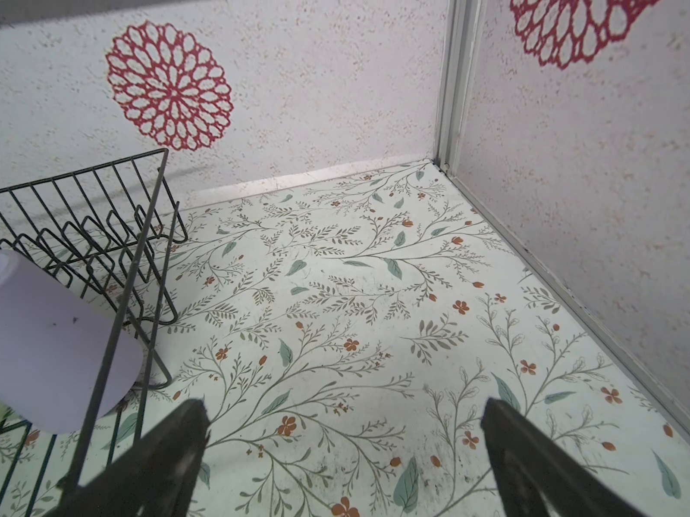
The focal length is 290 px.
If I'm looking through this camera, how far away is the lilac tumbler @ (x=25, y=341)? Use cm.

19.7

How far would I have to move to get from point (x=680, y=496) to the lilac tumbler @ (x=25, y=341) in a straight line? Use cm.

45.7

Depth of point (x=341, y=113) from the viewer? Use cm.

51.9

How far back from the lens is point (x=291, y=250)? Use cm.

41.5

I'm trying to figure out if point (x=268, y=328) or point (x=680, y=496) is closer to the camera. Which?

point (x=680, y=496)

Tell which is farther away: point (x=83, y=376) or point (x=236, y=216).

point (x=236, y=216)

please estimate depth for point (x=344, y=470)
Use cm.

23.1

